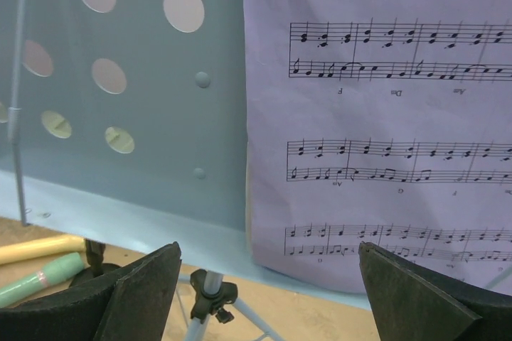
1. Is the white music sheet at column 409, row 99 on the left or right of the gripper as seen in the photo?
right
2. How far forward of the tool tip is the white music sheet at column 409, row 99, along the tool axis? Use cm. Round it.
4 cm
